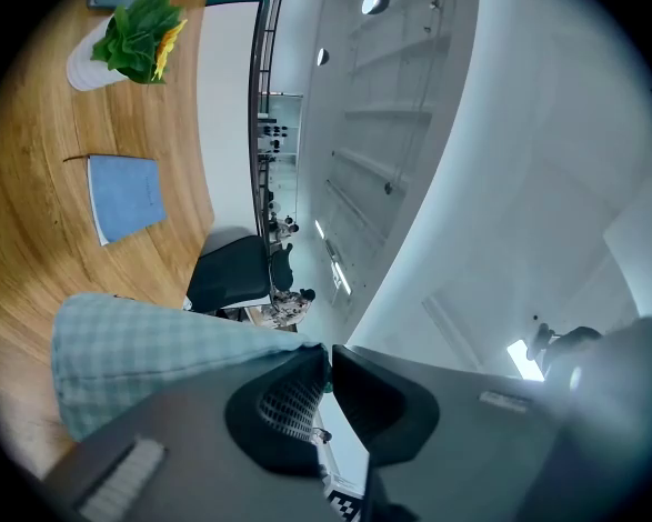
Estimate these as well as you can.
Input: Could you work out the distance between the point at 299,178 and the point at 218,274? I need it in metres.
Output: 5.631 metres
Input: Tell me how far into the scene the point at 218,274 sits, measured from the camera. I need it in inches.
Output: 33.2 inches
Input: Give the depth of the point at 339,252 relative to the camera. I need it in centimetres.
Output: 547.1 centimetres
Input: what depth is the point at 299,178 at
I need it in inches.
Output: 219.6 inches
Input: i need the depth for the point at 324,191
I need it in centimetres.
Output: 600.7 centimetres
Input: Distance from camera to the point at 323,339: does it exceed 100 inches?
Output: yes
